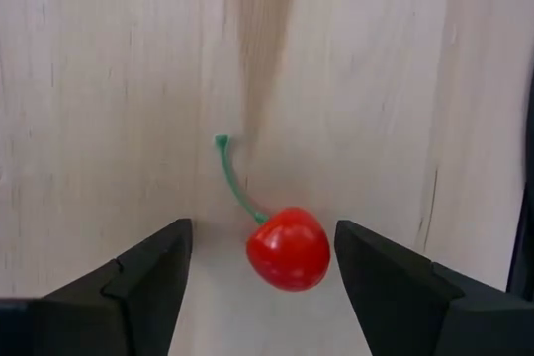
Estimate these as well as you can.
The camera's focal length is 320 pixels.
[request] 12 mm: is the red cherry @ (288, 245) wider than that?
(1) No
(2) Yes
[reply] 2
[request] From where this photo was taken, how far away is the red cherry @ (288, 245)?
(1) 173 mm
(2) 97 mm
[reply] 2
